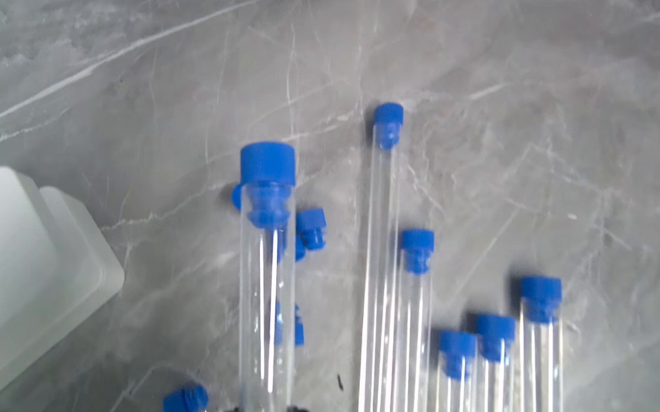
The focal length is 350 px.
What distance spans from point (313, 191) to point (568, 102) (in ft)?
0.473

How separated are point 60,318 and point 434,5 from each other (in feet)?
0.885

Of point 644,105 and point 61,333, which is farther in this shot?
point 644,105

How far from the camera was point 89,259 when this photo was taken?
0.163m

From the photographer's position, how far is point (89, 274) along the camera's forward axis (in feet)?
0.529

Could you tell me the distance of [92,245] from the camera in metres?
0.170

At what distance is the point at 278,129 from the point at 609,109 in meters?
0.177

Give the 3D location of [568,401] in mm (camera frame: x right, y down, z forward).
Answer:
(109, 86, 177)

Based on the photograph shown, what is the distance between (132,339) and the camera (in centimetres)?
17.6

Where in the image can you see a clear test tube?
(264, 315)

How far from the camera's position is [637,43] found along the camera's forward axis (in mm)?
224

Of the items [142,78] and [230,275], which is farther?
[142,78]

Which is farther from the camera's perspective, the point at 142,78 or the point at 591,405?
the point at 142,78

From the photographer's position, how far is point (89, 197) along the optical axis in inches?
7.74

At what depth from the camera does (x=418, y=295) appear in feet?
0.613

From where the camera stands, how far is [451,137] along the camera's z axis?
20.9 cm

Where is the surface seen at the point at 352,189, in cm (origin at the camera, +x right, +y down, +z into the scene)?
(1.0, -0.8, 20.1)

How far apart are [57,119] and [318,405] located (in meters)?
0.234
